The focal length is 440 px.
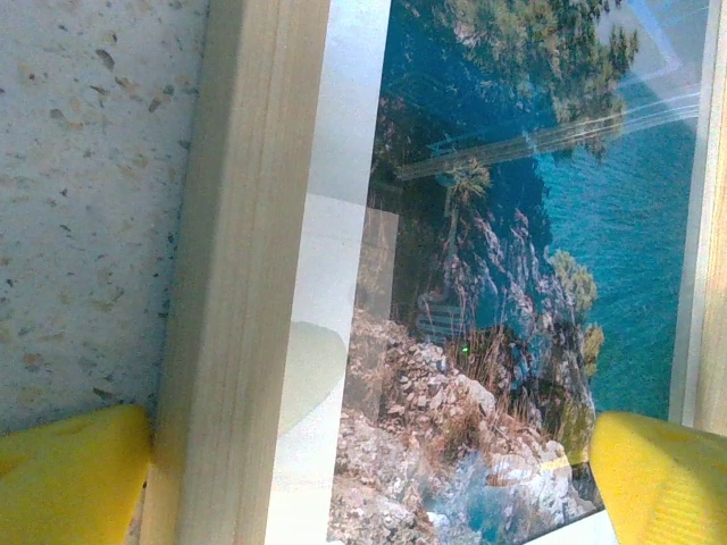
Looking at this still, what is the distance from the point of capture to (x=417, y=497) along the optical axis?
0.141m

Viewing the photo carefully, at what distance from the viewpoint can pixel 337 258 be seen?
0.397 feet

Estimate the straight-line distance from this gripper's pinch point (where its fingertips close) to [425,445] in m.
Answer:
0.058

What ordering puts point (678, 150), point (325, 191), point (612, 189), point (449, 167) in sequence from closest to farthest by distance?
point (325, 191)
point (449, 167)
point (612, 189)
point (678, 150)

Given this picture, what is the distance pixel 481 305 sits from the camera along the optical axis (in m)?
0.156

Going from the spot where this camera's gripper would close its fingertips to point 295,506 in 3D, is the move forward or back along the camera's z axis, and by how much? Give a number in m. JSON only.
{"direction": "forward", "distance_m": 0.022}

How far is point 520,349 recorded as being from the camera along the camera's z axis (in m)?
0.171

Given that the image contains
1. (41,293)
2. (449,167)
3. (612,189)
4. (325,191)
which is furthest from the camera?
(612,189)

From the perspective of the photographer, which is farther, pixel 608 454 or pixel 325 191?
pixel 325 191

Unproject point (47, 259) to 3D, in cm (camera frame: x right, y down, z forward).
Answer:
(-6.1, -0.2, 8.4)

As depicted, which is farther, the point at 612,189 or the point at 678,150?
the point at 678,150

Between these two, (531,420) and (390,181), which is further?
(531,420)

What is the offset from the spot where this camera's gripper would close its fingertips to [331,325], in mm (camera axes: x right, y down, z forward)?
(-10, -20, 27)

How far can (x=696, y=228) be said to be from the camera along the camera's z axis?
274 mm

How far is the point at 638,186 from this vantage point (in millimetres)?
228

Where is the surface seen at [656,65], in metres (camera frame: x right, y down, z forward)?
(0.155, -0.110, 0.232)

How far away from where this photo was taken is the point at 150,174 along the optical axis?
94 millimetres

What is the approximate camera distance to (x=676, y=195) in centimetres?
25.5

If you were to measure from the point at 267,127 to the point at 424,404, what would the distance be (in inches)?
3.83

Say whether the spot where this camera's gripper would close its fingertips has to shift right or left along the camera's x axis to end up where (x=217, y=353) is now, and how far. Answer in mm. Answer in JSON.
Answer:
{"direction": "left", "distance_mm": 29}

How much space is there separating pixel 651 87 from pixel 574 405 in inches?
6.73

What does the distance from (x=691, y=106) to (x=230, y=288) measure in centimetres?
30.0

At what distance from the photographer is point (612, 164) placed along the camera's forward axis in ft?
0.691

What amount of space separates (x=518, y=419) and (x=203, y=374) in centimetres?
13.2

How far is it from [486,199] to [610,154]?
0.095 m

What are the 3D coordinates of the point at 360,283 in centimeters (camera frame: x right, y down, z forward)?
(-0.1, 0.3, 12.6)

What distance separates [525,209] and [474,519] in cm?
11.6
